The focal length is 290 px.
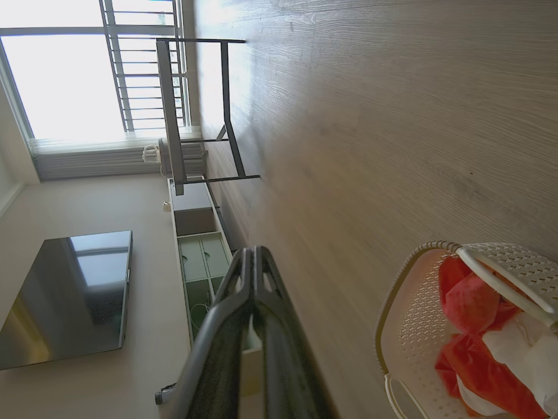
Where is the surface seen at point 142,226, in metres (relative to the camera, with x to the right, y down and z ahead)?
(-1.228, 0.158, 2.478)

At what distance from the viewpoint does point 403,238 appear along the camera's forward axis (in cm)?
70.2

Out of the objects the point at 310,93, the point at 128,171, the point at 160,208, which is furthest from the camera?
the point at 128,171

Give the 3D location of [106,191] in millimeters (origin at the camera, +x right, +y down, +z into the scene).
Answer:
(-1852, -188, 2922)

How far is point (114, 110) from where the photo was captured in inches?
128.21

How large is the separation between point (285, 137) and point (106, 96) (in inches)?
111.37

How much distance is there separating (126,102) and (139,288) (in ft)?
8.023

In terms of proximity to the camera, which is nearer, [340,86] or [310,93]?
[340,86]

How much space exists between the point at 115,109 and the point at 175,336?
2.874 m

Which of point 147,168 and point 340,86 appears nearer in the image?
point 340,86

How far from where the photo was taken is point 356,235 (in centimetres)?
89.9

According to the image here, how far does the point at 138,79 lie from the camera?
3.199m

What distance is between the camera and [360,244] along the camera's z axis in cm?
88.4

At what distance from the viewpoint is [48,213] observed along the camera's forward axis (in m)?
2.511

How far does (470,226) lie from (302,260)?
878mm

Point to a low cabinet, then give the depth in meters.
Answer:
(199,250), 1.881 meters

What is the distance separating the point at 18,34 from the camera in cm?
259.5

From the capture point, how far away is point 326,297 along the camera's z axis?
3.706 ft

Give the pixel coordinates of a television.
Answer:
[65, 296]
